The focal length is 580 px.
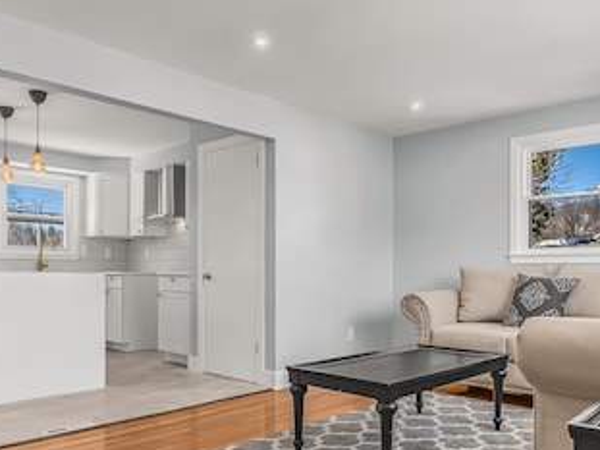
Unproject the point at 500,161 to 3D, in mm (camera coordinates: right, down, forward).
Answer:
(1828, -571, 5240)

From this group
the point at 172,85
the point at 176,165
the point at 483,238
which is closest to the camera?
the point at 172,85

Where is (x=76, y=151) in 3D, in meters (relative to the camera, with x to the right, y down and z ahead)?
(-2.72, -0.88, 7.30)

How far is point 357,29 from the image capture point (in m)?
3.49

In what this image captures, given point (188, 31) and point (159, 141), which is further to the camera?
point (159, 141)

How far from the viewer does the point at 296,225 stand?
196 inches

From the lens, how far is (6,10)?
3262 millimetres

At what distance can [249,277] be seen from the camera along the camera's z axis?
495cm

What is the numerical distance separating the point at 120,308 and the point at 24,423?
3.39m

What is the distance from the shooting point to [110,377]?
16.9 feet

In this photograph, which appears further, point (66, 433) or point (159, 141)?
point (159, 141)

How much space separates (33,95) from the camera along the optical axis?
4.97 meters

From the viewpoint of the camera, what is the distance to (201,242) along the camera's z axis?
5500 millimetres

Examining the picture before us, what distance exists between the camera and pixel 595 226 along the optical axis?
4.70 metres

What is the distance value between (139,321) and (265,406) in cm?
336

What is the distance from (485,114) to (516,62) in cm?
132

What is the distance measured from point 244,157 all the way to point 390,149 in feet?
5.75

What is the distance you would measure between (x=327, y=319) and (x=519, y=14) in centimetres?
300

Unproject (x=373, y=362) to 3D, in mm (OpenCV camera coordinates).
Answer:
(411, 765, 3181)

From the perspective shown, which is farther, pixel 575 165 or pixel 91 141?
pixel 91 141

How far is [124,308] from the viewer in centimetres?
692

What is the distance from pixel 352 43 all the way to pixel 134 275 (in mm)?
4342

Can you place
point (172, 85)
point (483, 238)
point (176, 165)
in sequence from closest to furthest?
point (172, 85) → point (483, 238) → point (176, 165)
